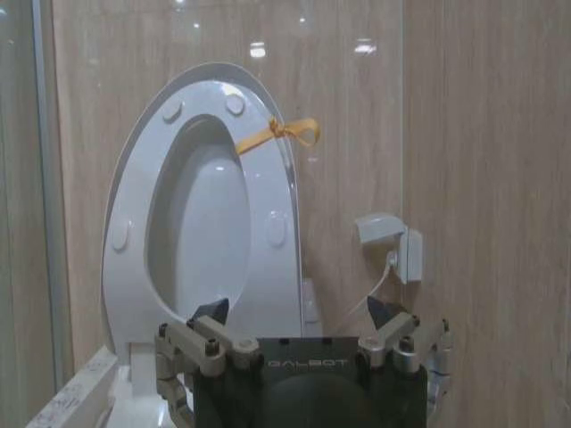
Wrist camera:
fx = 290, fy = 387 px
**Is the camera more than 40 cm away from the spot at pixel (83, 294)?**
yep

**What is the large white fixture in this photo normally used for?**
It is normally used for the sanitary disposal of human waste.

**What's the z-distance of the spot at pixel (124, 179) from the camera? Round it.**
around 56 cm

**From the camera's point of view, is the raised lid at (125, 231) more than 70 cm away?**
nope

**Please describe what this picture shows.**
The picture shows a robotic gripper in front of a white toilet with its seat raised, in a room with beige, wood-grain-patterned walls.

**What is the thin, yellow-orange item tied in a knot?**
A ribbon or strap

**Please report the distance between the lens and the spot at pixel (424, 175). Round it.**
around 68 cm

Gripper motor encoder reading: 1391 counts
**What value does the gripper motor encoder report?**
1391 counts

